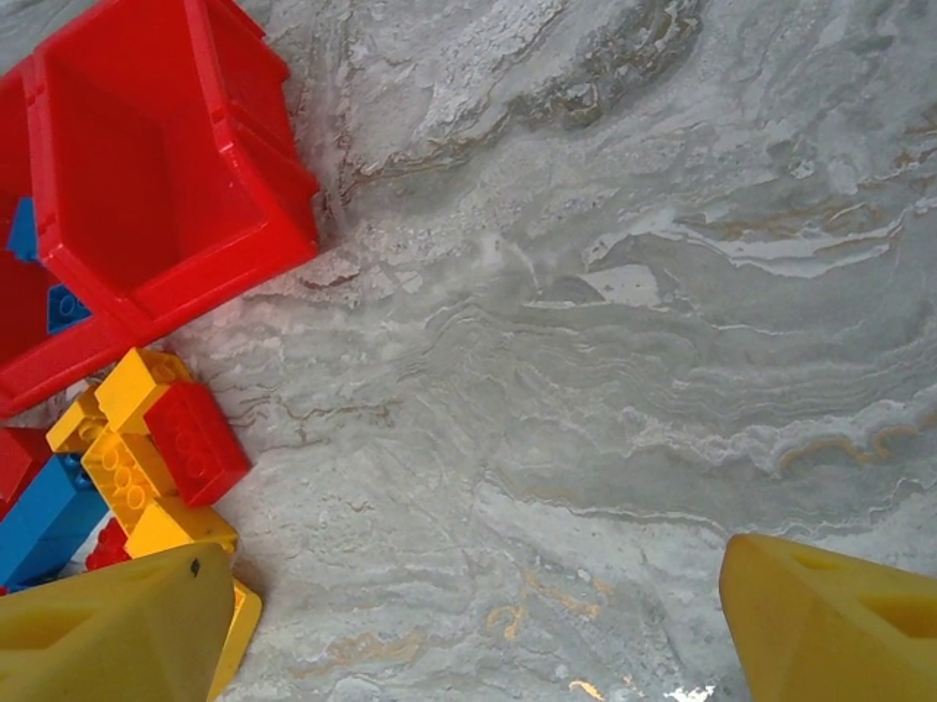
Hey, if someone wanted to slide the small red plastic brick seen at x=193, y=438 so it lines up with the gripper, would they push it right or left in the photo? Right.
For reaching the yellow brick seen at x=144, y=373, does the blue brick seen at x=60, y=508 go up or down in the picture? Up.
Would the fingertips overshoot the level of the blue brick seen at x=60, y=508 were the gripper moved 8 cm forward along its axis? No.
